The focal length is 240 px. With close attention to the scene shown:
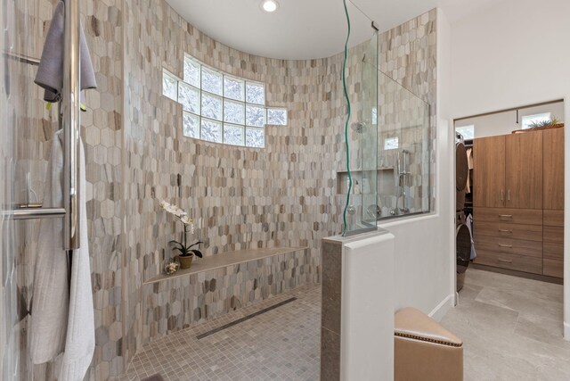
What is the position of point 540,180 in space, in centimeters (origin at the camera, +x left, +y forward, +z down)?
(-358, 339, -14)

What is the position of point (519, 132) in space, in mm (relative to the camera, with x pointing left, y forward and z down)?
(-3453, 3562, -852)

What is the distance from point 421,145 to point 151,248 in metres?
2.85

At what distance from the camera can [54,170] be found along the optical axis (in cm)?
59

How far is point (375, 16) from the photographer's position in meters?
2.71

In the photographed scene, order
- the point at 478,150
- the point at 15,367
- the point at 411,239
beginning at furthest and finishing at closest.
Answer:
1. the point at 478,150
2. the point at 411,239
3. the point at 15,367

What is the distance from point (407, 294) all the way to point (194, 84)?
303 cm

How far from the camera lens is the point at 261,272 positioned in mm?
2844

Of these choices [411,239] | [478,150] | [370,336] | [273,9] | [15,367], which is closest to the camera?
[15,367]

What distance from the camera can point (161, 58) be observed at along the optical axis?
2.39 metres

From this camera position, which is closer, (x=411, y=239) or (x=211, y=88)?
(x=411, y=239)

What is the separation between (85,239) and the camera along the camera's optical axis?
664mm

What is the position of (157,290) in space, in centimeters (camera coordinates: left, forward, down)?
(109, 206, 85)

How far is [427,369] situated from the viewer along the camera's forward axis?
55.7 inches

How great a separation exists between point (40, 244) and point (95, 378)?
1.39m

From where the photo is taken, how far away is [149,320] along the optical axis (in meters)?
2.00

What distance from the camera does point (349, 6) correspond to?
1339 mm

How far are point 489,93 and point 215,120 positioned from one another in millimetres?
3032

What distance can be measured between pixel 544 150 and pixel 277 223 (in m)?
3.84

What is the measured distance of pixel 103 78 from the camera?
4.93 ft

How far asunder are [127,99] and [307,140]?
2.41 meters

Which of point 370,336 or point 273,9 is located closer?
point 370,336

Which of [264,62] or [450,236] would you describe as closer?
[450,236]
